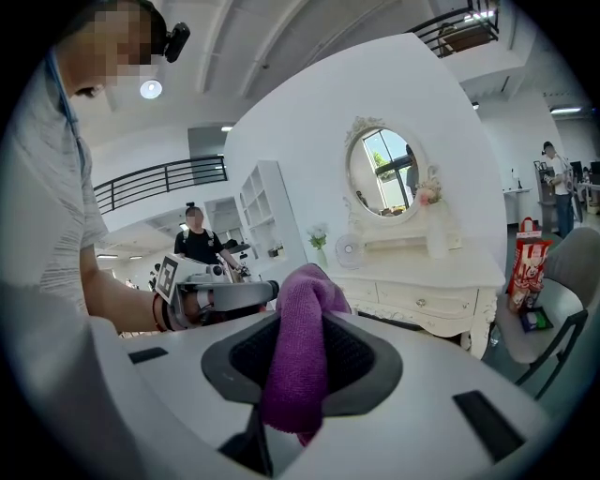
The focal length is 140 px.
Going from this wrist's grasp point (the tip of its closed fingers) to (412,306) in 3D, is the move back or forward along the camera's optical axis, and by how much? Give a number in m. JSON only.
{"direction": "forward", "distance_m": 0.344}

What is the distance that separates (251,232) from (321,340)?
225.3 cm

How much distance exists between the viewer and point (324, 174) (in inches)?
42.84

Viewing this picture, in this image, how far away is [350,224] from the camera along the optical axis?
3.372 feet

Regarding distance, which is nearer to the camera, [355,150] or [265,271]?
[355,150]

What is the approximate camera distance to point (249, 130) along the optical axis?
1849mm

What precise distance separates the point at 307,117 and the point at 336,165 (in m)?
0.543

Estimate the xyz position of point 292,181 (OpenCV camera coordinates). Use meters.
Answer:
(-0.101, -0.636, 1.446)

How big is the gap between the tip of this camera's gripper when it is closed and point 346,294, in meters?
0.714

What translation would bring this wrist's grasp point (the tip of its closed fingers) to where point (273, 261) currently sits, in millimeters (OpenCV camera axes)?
(-341, 201, 1606)

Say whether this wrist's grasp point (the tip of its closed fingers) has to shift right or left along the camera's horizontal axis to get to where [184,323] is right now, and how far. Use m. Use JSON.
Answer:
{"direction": "left", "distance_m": 0.132}

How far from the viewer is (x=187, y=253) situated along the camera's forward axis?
1.263 metres

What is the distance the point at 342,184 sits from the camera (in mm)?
969

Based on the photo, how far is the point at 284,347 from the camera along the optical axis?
0.078 m

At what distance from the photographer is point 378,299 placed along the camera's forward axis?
585mm

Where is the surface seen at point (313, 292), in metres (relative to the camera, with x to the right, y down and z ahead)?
(0.009, 0.039, 0.100)

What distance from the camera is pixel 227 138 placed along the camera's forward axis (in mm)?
2819

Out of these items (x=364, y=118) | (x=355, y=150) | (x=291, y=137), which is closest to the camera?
(x=364, y=118)

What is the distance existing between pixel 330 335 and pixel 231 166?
3.828 meters

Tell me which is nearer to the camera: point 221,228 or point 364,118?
point 364,118

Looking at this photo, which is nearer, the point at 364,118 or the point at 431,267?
the point at 431,267

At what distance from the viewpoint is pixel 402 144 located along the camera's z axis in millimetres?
605

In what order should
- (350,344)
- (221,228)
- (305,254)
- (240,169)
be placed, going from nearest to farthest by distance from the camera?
(350,344)
(305,254)
(240,169)
(221,228)

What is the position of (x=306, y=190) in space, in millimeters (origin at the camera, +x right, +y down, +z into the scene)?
(45, -482, 1319)

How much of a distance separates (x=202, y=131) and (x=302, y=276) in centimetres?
533.4

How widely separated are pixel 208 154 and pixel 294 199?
3.686m

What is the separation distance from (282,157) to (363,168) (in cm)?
97.3
